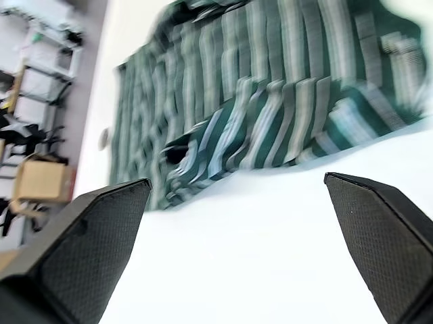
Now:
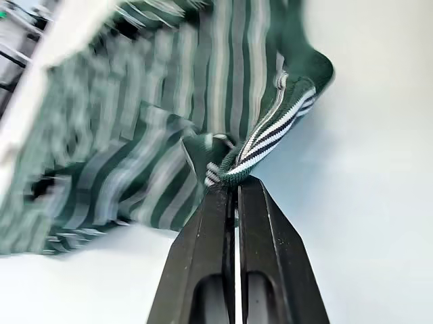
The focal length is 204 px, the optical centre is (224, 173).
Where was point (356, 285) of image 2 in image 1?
out of view
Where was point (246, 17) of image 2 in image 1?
out of view
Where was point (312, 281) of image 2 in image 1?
on the gripper
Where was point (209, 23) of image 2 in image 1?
out of view
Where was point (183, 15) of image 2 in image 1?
out of view
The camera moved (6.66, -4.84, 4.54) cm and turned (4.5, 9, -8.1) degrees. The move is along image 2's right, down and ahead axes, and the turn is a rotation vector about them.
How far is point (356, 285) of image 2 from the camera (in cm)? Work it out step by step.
In image 1: out of view, so can't triangulate
Estimated depth ≈ 10.3 cm
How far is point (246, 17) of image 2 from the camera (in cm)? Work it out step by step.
In image 1: out of view, so can't triangulate
Estimated depth ≈ 18.5 cm
